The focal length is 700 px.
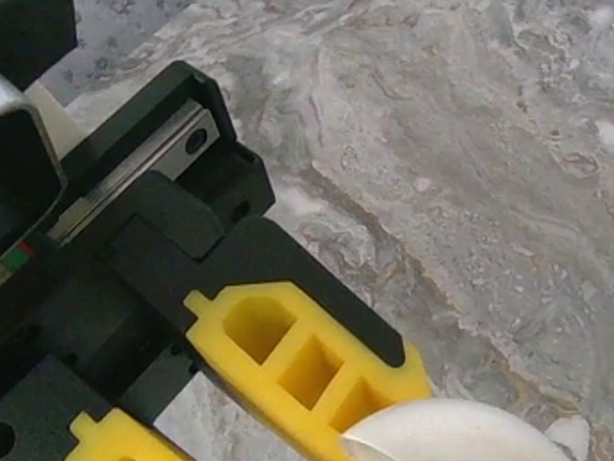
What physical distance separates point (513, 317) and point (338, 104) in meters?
0.220

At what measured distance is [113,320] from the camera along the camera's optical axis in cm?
13.6

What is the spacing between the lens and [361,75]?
51.0 centimetres

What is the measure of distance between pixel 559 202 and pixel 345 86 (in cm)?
19.5

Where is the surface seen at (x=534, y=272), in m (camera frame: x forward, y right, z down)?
(0.357, 0.120, 0.022)

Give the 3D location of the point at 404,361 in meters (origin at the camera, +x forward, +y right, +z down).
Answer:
(0.123, 0.017, 0.023)

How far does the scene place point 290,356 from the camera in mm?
122

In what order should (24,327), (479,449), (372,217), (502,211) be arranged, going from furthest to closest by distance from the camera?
(372,217)
(502,211)
(24,327)
(479,449)

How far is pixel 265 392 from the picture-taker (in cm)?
11.9

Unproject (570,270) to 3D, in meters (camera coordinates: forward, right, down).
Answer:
(0.349, 0.136, 0.021)

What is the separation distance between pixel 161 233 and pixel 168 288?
0.010 metres

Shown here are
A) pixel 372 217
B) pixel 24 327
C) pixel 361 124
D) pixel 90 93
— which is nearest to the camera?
pixel 24 327

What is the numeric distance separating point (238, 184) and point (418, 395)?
61 millimetres

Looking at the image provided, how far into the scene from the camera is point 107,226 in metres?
0.131

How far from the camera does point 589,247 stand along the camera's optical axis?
0.352m

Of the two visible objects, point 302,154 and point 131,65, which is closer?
point 302,154

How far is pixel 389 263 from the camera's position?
398 millimetres

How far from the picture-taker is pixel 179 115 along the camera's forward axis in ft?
0.472

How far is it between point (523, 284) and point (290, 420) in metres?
0.265

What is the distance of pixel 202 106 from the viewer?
148 mm

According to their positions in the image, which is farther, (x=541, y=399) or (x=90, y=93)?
(x=90, y=93)

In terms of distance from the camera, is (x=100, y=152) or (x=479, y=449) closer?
(x=479, y=449)

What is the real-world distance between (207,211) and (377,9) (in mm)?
462
